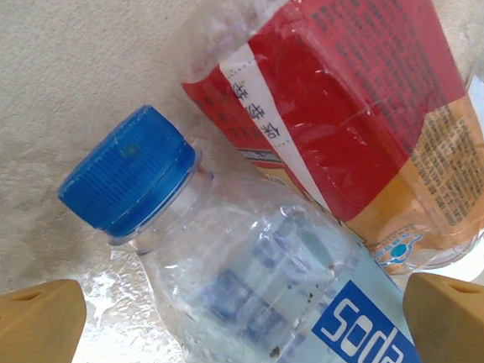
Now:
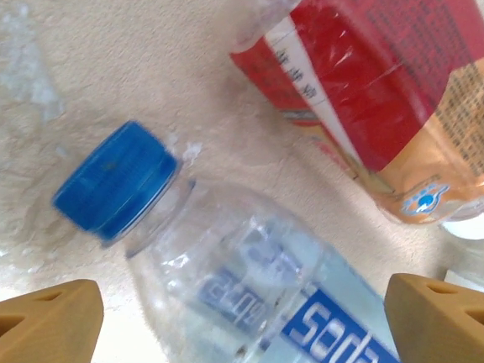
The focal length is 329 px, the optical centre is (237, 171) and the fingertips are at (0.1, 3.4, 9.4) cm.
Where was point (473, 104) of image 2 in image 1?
[448, 149]
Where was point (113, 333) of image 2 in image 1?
out of view
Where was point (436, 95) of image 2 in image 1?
[412, 138]
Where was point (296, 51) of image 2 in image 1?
[256, 85]
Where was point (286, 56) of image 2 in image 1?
[244, 90]
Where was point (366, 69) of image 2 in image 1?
[337, 107]
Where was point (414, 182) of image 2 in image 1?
[388, 232]
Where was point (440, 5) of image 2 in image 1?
[414, 42]
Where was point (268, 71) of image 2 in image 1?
[224, 105]
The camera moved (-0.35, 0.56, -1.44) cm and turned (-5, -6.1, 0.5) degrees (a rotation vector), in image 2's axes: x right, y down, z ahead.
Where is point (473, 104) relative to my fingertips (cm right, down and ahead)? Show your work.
Same point in image 1: (448, 149)
Lens distortion: small
Corrected for the turn = (448, 149) rotated by (5, 6.1, -0.5) degrees = (504, 115)
Disparity in x = 504 - 473 = 31 px
Pixels from centre = 504 - 237 = 267 px
Depth = (focal length * move right - pixels from centre * move ahead) / disparity = (329 * (-0.35) - 267 * (-1.44)) / 31 = (-115.15 - (-384.48)) / 31 = 269.33 / 31 = 8.7 cm
Right of the camera = (x - centre x) * depth / focal length = (473 - 237) * 8.7 / 329 = 6.2 cm
Down from the camera = (y - centre y) * depth / focal length = (104 - 171) * 8.7 / 329 = -1.8 cm
Offset = (right, down, depth) - fingertips = (6.2, -1.8, 8.7) - (0.1, 3.4, 9.4) = (6.1, -5.2, -0.7) cm
Would the fingertips close on that exact spot? no
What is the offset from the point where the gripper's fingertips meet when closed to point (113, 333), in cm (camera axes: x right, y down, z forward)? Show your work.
Same point in image 1: out of view, so can't triangulate
Depth by eye ~ 12.2 cm
Right of the camera = (x - centre x) * depth / focal length = (113 - 237) * 12.2 / 329 = -4.6 cm
Down from the camera = (y - centre y) * depth / focal length = (333 - 171) * 12.2 / 329 = 6.0 cm
Offset = (right, down, depth) - fingertips = (-4.6, 6.0, 12.2) - (0.1, 3.4, 9.4) = (-4.7, 2.6, 2.8) cm
Would the fingertips close on that exact spot? no
